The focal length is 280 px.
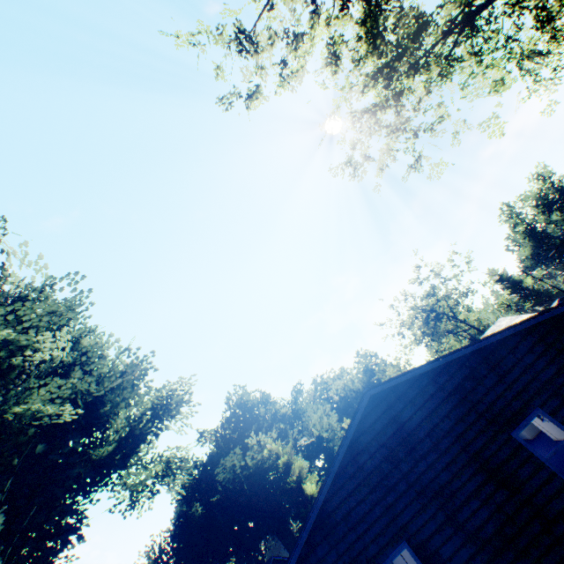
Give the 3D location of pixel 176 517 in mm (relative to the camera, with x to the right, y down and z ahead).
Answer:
(-13304, 29780, 35625)

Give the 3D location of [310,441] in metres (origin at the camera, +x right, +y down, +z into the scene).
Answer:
(4.47, 24.97, 44.03)

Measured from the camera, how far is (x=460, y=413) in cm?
814

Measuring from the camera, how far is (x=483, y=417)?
790 cm

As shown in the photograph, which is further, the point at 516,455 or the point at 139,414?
the point at 139,414

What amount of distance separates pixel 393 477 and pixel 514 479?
114 inches

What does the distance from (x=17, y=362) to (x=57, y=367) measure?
2.75 meters

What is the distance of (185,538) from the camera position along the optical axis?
114ft

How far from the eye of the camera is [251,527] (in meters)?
37.0

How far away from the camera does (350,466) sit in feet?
28.5

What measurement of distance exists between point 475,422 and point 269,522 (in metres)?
42.2

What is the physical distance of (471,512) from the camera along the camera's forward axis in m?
7.18

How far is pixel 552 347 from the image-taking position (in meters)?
7.94

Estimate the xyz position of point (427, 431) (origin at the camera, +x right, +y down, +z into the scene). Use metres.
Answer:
(4.28, 4.38, 8.27)

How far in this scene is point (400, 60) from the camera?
1141 centimetres

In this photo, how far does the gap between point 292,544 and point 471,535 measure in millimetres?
43580

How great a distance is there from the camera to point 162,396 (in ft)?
92.8

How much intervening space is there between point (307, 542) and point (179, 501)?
38.5m

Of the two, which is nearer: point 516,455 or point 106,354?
point 516,455

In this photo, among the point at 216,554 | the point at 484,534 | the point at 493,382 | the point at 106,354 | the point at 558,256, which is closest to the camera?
the point at 484,534

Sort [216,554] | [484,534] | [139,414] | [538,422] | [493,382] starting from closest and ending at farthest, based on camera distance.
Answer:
[484,534] < [493,382] < [538,422] < [139,414] < [216,554]

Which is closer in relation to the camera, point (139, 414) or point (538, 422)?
point (538, 422)

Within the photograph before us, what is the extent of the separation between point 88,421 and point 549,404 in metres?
29.3
